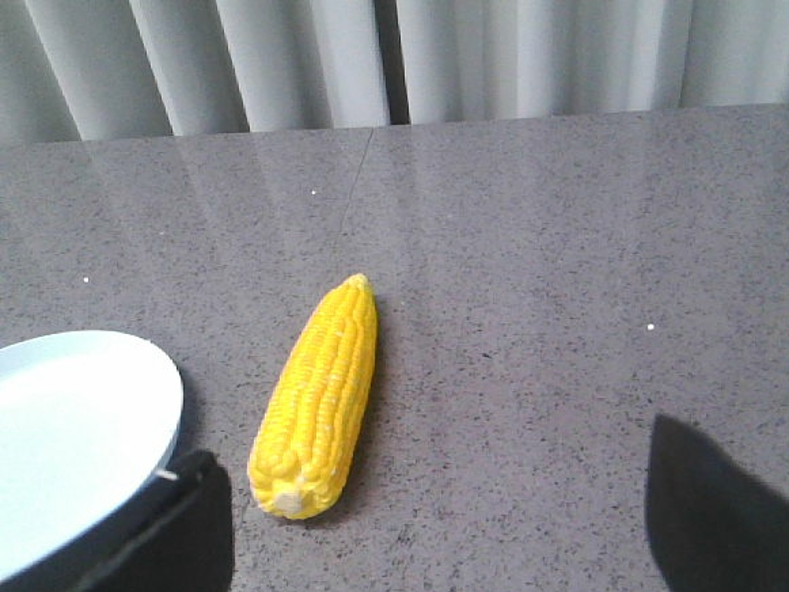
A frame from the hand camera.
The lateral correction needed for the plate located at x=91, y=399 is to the left.
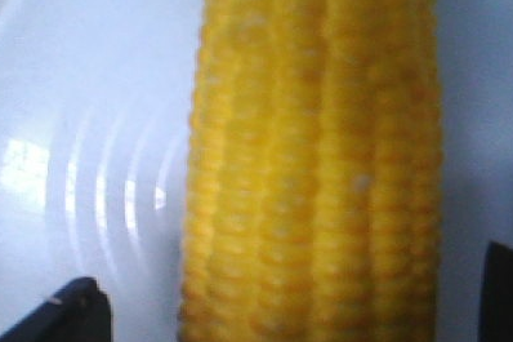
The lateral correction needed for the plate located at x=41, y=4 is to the left.
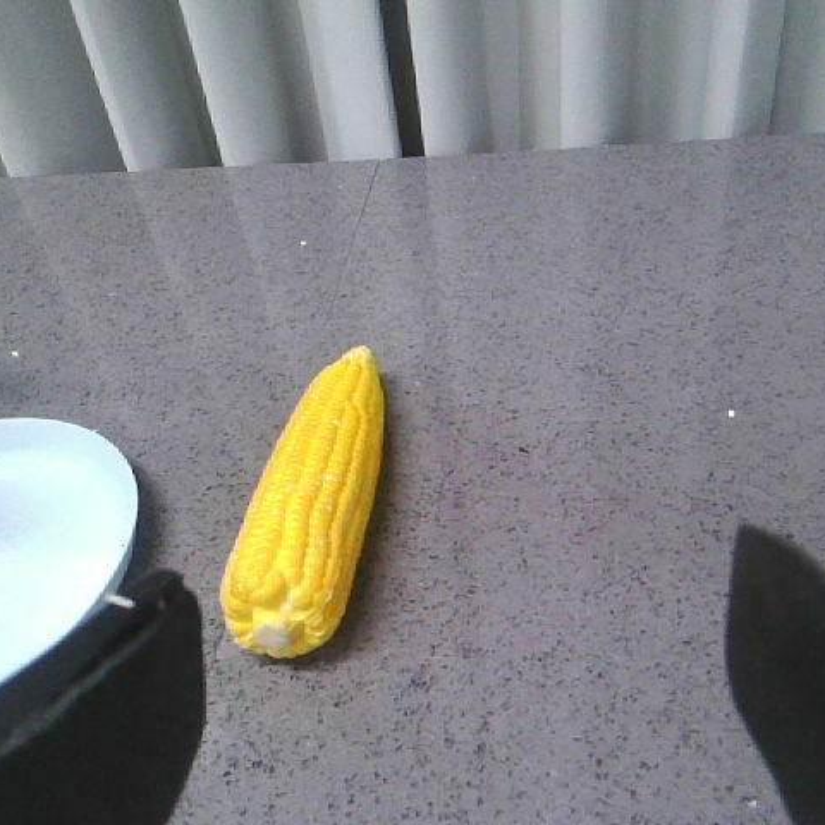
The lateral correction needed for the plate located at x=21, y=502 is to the left.
